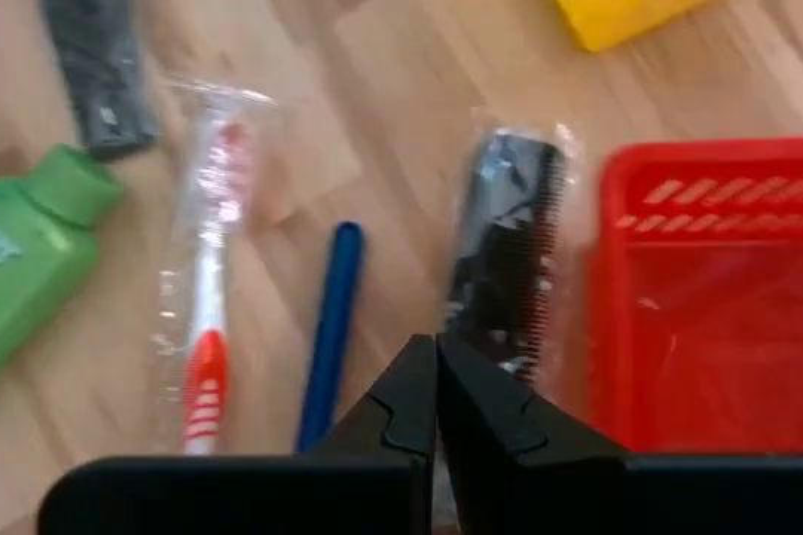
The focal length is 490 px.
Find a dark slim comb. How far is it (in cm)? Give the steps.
Position in the image: (501, 283)
Edges: (460, 247), (553, 261)
Apparent size = sqrt((553 - 460)**2 + (261 - 247)**2) = 94 px
Physical size ~ 2.9 cm
Depth = focal length * physical size / apparent size = 490 * 2.9 / 94 = 15.1 cm
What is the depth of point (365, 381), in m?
0.15
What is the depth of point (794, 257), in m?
0.14
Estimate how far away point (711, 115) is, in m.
0.15
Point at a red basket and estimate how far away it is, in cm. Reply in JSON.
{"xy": [727, 269], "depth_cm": 14.6}
